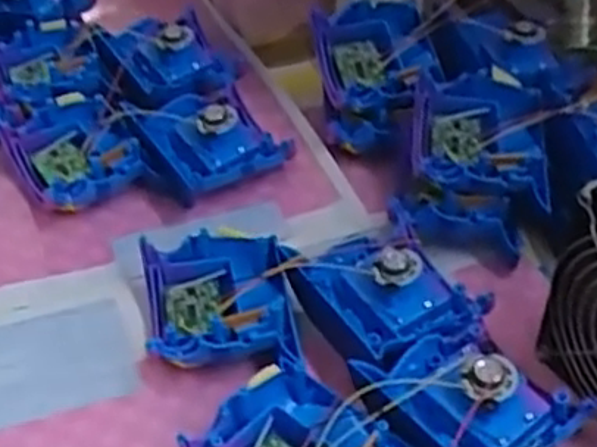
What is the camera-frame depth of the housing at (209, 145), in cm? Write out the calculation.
Edges: (165, 189), (287, 138)
Physical size across the view ≈ 8.7 cm
Apparent size = √((287 − 165)² + (189 − 138)²) = 132 px
Focal length ≈ 910 px
Depth = focal length × physical size ÷ apparent size = 910 × 8.7 ÷ 132 = 60.0 cm
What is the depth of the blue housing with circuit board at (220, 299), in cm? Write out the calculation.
Edges: (147, 302), (291, 302)
Physical size across the view ≈ 7.9 cm
Apparent size = 291 − 147 = 144 px
Depth = focal length × physical size ÷ apparent size = 910 × 7.9 ÷ 144 = 49.9 cm
